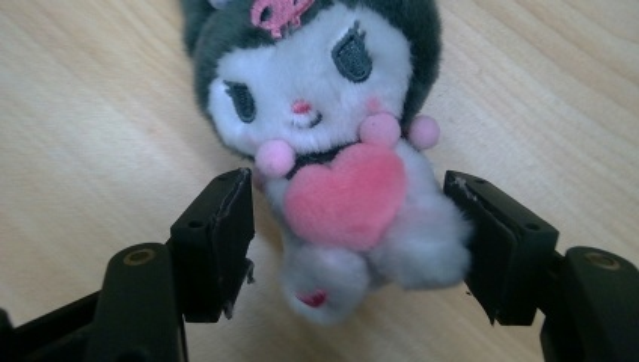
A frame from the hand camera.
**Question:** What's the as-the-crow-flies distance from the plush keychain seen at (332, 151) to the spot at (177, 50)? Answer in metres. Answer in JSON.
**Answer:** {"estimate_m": 0.079}

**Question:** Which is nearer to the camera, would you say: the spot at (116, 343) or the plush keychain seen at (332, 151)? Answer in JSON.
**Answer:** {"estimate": "spot at (116, 343)"}

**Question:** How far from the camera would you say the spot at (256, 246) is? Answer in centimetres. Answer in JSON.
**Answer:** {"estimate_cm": 13.0}

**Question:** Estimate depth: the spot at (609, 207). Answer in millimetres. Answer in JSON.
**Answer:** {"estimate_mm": 133}

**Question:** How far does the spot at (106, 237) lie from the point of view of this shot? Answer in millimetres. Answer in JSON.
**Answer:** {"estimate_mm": 129}

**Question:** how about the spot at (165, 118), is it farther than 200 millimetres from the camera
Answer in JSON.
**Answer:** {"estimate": false}

